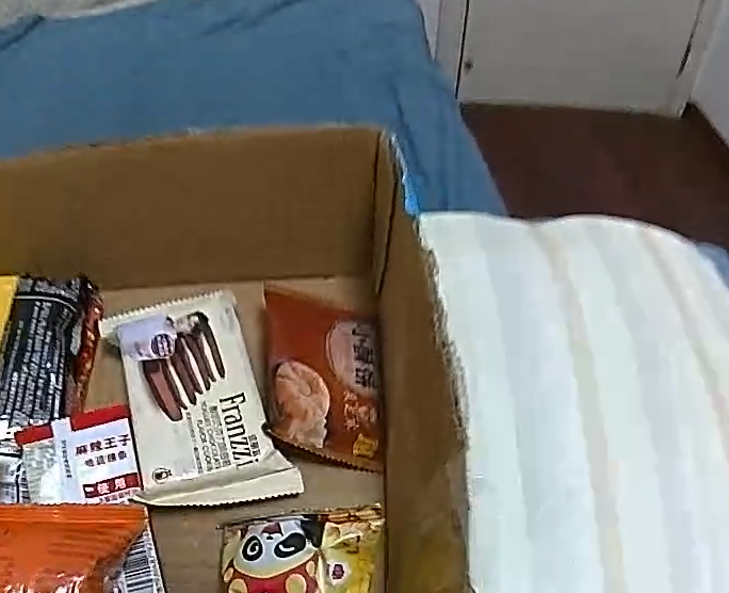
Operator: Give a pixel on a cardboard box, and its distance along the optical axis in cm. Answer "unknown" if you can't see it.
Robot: x=428, y=410, 28.4 cm
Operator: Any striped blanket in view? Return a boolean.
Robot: true
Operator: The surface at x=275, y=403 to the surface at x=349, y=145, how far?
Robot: approximately 14.5 cm
